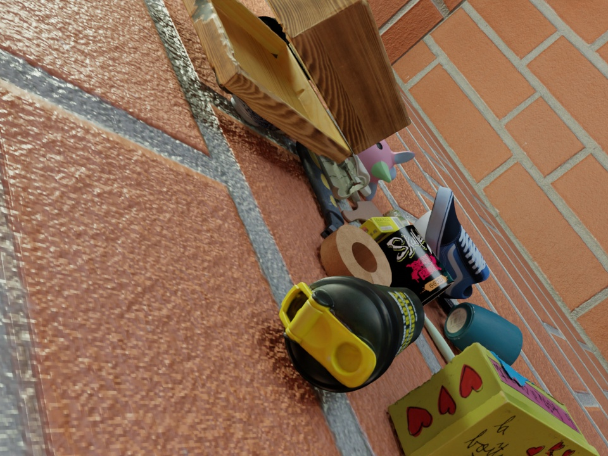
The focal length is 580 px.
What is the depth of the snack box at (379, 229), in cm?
90.1
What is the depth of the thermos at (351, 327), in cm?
54.7
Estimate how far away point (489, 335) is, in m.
0.870
